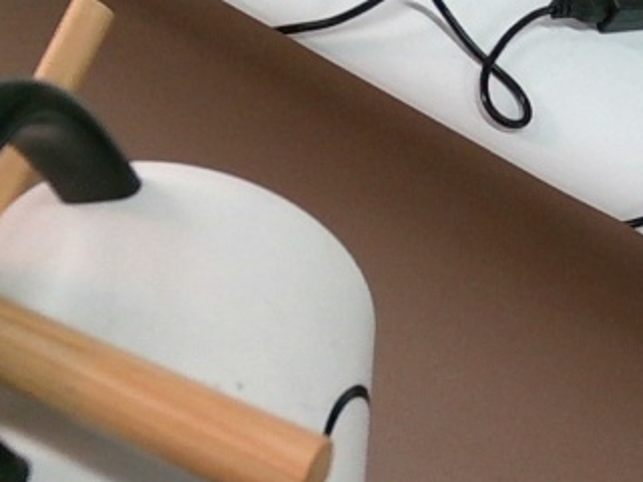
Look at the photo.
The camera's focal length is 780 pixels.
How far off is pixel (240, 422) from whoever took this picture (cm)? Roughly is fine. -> 9
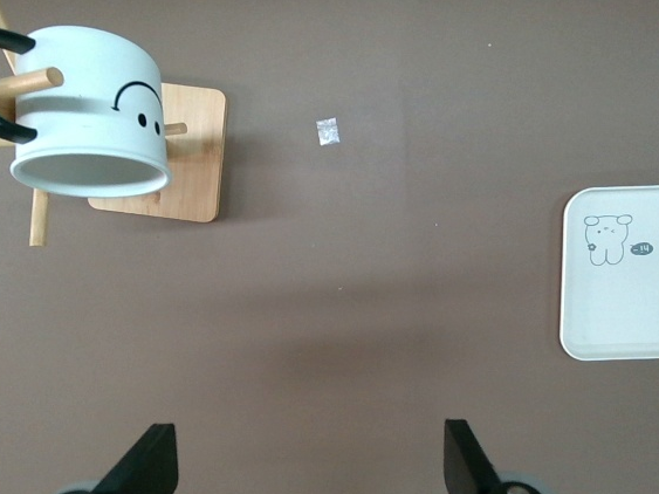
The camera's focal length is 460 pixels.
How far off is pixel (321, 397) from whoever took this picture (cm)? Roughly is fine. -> 59
